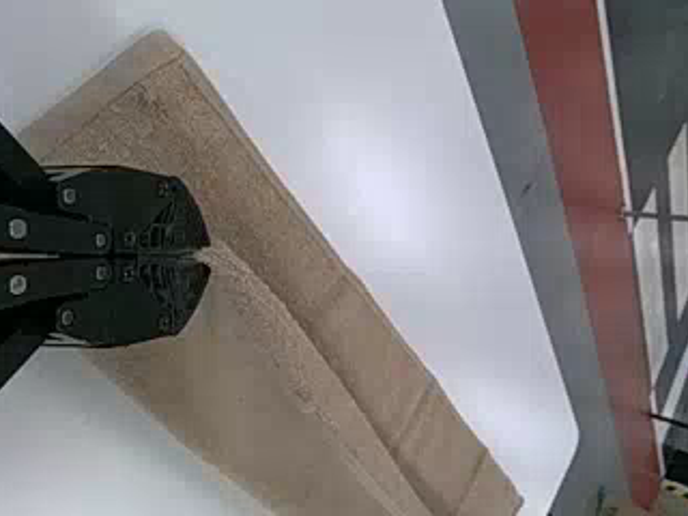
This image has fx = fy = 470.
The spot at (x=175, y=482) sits 0.322 m from the camera.
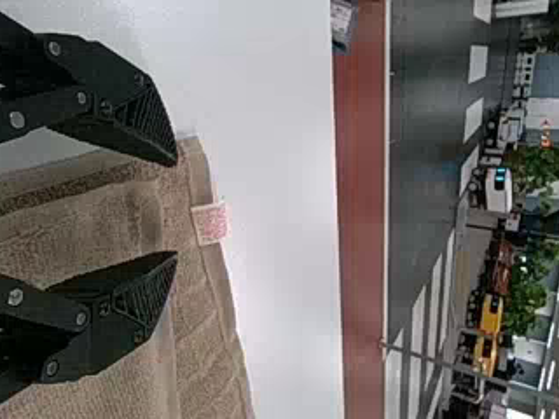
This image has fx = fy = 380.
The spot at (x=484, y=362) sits 7.350 m from the camera.
